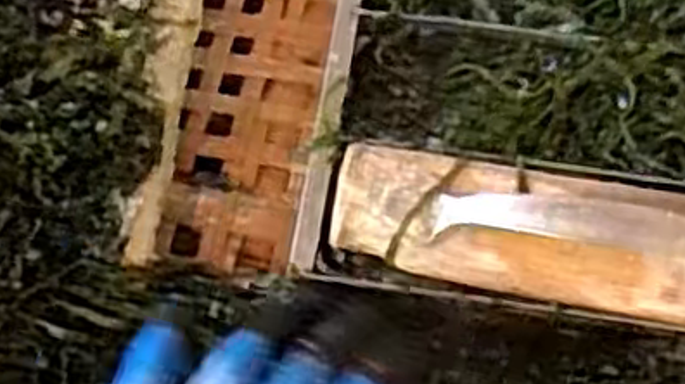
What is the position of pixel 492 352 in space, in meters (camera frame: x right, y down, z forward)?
(0.062, 0.066, 0.448)

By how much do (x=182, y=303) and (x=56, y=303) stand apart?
5.0cm

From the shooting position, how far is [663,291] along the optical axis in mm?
442

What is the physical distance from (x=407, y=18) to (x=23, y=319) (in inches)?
8.34

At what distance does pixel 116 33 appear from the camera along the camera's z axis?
1.628 ft

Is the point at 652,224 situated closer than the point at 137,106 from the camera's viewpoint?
Yes

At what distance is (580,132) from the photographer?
18.83 inches

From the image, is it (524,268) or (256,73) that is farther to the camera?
(256,73)

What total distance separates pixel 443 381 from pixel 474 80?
137mm

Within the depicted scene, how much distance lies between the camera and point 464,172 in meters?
0.455

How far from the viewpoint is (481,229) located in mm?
447

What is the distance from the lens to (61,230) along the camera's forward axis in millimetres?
455

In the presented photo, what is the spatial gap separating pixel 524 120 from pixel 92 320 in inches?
8.02

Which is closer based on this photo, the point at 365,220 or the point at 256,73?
the point at 365,220

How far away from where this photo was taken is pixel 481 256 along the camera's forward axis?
0.445 m

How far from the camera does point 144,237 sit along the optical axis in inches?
18.44

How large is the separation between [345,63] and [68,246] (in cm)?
14.3

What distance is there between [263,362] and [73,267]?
0.107 m

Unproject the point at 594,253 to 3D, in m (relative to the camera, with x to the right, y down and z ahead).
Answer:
(0.104, 0.025, 0.448)

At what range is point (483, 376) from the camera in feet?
1.463

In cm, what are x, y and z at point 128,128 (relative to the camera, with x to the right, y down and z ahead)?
(-9.2, -2.7, 47.5)
